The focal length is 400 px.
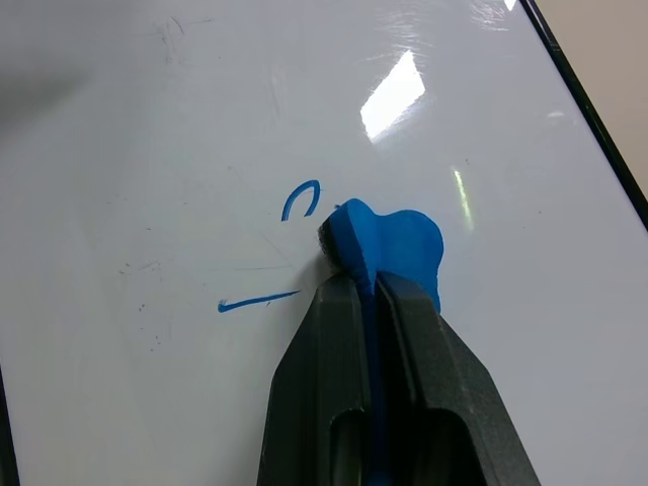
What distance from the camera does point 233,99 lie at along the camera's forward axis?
129 mm

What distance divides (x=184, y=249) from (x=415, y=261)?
0.064 metres

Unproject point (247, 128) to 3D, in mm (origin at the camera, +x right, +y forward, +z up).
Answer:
(-22, 126, 36)

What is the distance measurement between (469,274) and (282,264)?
0.056 m

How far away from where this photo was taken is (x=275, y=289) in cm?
11.1

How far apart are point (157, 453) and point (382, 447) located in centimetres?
5.8

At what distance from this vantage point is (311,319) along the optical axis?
0.245 ft

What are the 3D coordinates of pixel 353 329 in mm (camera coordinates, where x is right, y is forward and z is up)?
(6, 70, -15)

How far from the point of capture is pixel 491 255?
4.79 inches

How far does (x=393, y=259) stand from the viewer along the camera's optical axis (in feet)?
0.343

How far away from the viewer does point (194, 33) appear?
0.136 m

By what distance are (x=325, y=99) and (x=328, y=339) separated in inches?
3.59

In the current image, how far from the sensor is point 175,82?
13.0 cm

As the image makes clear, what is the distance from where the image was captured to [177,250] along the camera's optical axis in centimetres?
11.2

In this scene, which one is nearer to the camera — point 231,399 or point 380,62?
point 231,399

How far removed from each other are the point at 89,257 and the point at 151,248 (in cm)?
1.7

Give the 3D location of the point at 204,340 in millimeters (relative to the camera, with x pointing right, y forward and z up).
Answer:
(-30, 105, -26)

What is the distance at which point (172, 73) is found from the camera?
0.131 metres

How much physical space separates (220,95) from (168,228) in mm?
48
